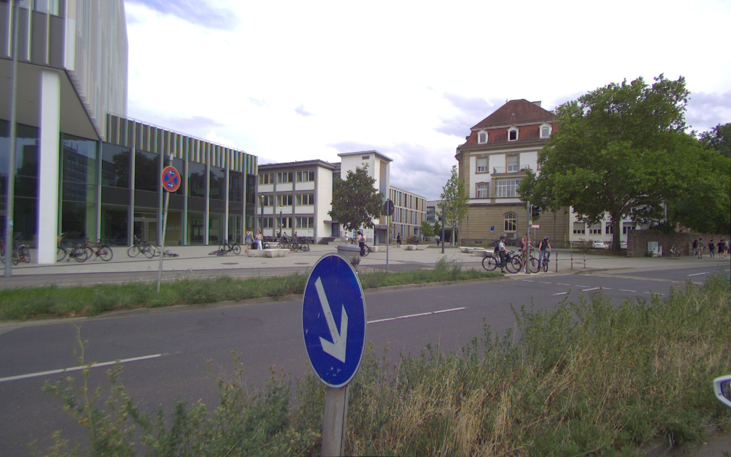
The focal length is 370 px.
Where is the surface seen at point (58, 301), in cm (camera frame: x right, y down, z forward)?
(-577, 125, 698)

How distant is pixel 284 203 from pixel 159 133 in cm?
2307

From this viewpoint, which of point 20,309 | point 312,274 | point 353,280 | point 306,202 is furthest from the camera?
point 306,202

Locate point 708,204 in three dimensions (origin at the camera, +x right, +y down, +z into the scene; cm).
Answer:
(3002, -228, 3310)

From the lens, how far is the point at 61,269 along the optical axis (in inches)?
514

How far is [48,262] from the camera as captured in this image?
15301mm

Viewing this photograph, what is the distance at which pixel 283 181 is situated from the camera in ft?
180

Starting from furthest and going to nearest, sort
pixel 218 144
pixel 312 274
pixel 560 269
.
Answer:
pixel 218 144, pixel 560 269, pixel 312 274

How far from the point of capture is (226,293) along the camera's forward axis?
29.6 feet

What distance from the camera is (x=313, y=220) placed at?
52510mm

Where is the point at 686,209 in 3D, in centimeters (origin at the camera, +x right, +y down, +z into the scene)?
(5127, -343, 6037)

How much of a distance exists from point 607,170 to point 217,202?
3696 centimetres

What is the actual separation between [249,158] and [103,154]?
52.3ft

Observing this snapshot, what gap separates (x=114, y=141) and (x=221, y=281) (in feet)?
90.1

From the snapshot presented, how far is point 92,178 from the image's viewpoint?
28.5 metres

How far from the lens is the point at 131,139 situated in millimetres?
30633

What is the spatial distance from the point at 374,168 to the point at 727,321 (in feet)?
168

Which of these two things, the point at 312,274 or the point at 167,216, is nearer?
the point at 312,274

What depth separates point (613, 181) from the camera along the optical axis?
106 ft

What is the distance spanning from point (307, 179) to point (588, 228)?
154 ft

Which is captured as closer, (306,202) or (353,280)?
(353,280)

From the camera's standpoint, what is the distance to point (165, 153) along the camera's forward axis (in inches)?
1321

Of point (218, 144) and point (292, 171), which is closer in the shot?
point (218, 144)
